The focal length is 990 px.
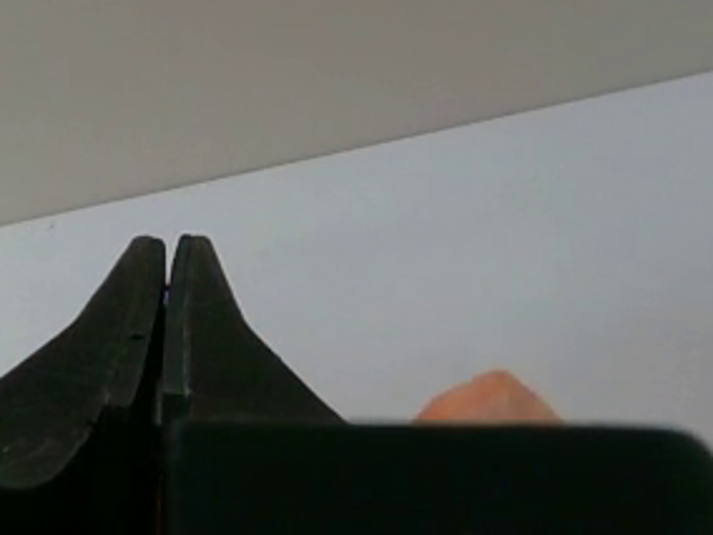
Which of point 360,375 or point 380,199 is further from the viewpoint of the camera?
point 380,199

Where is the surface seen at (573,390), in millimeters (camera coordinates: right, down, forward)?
(96, 54, 474)

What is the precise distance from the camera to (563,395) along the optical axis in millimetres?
474

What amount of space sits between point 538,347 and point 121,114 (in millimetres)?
269

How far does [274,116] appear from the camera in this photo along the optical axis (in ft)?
1.883

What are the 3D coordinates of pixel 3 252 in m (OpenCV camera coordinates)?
(-0.234, -0.009, 0.635)

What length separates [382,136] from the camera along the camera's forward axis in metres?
0.587

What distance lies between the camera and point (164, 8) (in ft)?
1.638

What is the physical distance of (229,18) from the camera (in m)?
0.506

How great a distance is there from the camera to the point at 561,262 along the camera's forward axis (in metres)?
0.509

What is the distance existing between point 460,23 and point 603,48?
78mm

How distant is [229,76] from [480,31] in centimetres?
13.9

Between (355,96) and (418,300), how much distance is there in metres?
0.122

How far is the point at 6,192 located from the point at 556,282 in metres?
0.357

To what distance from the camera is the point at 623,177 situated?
0.525 metres

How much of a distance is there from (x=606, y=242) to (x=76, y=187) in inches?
12.94

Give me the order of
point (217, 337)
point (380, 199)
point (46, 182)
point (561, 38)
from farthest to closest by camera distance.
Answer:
point (46, 182) → point (380, 199) → point (561, 38) → point (217, 337)

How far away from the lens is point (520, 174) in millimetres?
545

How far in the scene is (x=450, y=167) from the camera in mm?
562

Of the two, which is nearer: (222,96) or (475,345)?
(475,345)

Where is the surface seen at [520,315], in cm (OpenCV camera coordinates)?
(7.8, 2.1, 50.1)

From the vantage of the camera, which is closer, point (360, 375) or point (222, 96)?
point (360, 375)

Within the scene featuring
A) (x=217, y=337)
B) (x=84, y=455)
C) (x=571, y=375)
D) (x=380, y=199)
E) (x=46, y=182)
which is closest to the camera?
(x=84, y=455)
